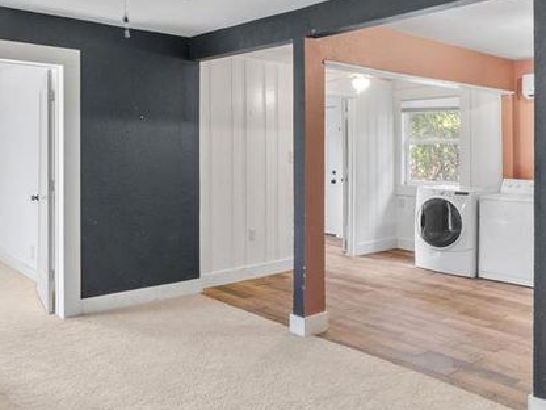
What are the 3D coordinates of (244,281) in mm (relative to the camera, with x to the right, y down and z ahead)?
(-290, 746, 5574)

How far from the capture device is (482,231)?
5.80m

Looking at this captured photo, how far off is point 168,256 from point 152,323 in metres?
0.84

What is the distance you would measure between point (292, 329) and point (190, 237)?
1.48 meters

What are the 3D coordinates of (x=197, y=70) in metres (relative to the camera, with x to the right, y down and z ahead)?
(-0.71, -1.26, 4.99)

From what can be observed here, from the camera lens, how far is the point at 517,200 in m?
5.51

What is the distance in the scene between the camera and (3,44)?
3.85 metres

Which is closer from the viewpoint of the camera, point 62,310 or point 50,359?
point 50,359

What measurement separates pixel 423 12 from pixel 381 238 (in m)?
4.38

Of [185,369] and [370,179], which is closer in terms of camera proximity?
[185,369]

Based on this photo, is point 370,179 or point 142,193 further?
point 370,179

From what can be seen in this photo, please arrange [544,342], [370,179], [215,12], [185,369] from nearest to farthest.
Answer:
[544,342]
[185,369]
[215,12]
[370,179]

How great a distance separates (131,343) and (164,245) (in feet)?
4.11

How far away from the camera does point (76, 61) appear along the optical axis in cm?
425

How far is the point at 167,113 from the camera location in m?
4.83

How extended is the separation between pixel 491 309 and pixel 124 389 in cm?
308

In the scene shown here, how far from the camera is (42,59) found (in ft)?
13.4

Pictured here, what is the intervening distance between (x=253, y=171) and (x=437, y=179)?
2794 mm

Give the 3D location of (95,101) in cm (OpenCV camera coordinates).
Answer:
(-146, -85, 440)

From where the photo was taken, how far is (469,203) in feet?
19.1

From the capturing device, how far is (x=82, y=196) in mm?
4376

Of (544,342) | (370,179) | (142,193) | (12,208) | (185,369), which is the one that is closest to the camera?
(544,342)

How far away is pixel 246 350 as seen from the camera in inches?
146
